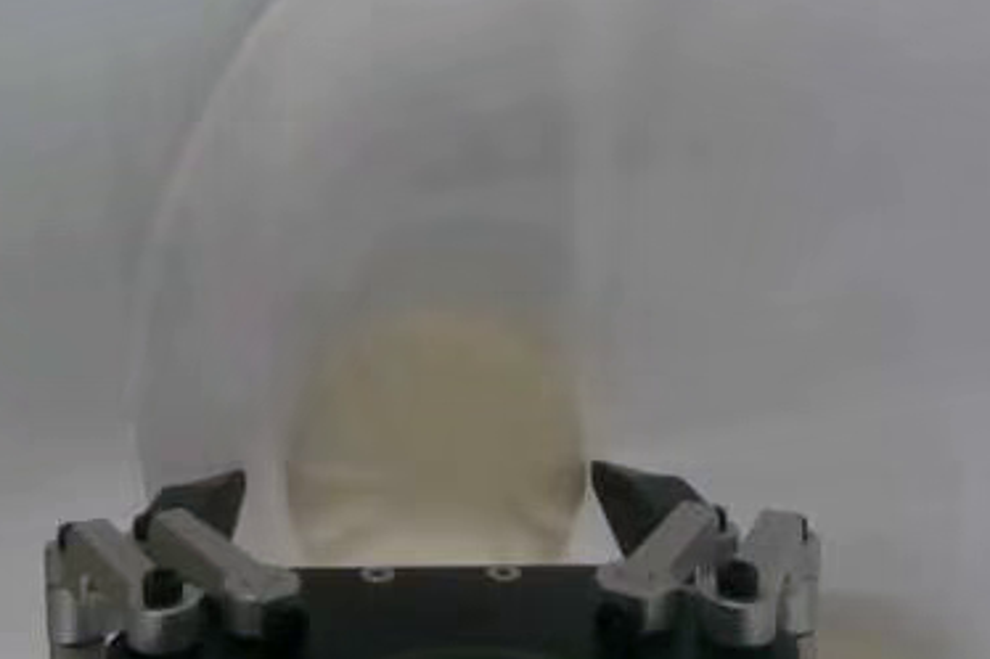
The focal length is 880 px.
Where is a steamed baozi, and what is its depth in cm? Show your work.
Pixel: (432, 438)
Endpoints: (299, 438), (579, 432)
Span in pixels = √((579 - 299)² + (438 - 432)²) = 280 px
True span ≈ 7.5 cm
Distance = focal length × true span / span in pixels = 880 × 7.5 / 280 = 23.6 cm
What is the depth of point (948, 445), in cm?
23.8
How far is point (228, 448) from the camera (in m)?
0.226
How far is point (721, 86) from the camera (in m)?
0.225
